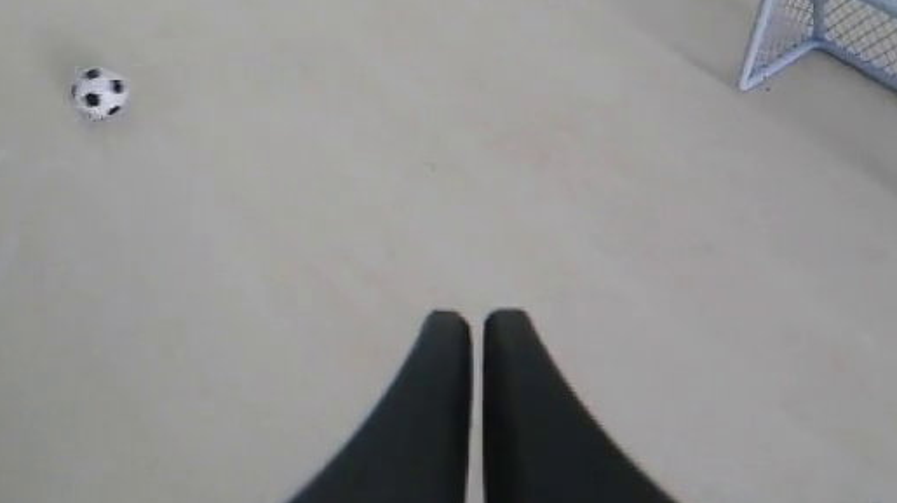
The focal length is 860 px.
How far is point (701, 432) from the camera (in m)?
0.450
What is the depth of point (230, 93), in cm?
62.0
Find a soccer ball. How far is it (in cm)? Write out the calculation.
Location: (100, 91)
Edge pixels: (87, 117), (110, 72)
Size in the image = √((110 − 87)² + (117 − 72)²) = 51 px
True size ≈ 3.4 cm
Depth = focal length × true size / size in the image = 860 × 3.4 / 51 = 57.3 cm
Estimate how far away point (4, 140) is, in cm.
58.6
